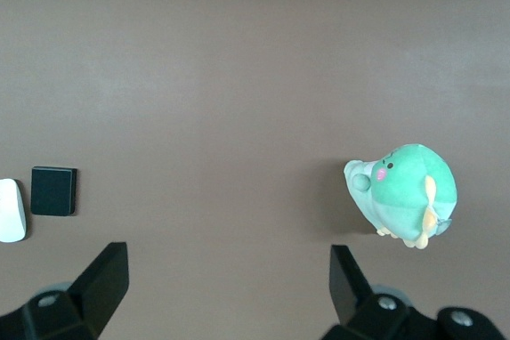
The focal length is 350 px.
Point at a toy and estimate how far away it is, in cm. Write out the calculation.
Position in the image: (404, 192)
Edges: (391, 151), (419, 248)
Apparent size = sqrt((419 - 391)^2 + (248 - 151)^2) = 101 px
Physical size ≈ 12.7 cm
Depth = focal length * physical size / apparent size = 350 * 12.7 / 101 = 44.0 cm
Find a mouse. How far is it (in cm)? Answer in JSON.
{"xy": [4, 206], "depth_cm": 59.5}
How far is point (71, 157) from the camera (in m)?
0.617
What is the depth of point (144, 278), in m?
0.613
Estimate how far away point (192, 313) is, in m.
0.610
